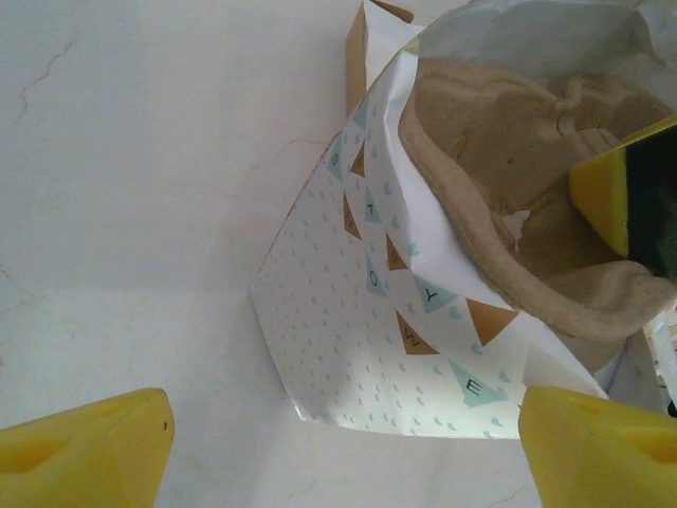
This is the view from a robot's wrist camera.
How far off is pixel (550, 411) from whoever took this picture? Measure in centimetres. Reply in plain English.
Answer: It's about 8.2cm away.
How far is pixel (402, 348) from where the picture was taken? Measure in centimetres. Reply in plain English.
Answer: Approximately 14.8cm.
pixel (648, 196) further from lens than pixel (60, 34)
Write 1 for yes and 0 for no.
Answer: 0
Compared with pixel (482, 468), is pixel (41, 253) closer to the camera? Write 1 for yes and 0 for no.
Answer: 1
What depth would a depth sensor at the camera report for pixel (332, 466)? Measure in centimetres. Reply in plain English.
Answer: Looks like 31.4cm.
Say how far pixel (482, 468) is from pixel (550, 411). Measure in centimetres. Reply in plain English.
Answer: About 32.0cm apart.
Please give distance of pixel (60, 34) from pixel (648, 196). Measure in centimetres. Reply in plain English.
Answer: Somewhere around 45.1cm.
